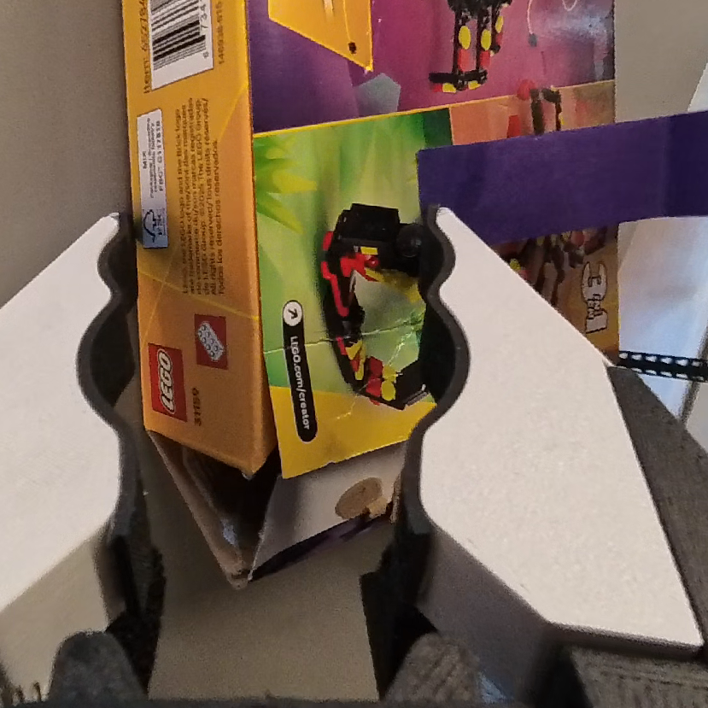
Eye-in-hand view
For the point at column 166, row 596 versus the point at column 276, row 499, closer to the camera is the point at column 276, row 499.
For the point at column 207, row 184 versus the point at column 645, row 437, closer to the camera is the point at column 645, row 437.
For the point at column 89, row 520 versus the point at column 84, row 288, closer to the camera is the point at column 89, row 520.
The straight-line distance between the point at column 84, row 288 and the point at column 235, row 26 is 5.4 centimetres.
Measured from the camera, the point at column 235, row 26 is 11.5 centimetres away.
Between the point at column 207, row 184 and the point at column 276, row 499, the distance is 6.4 centimetres.
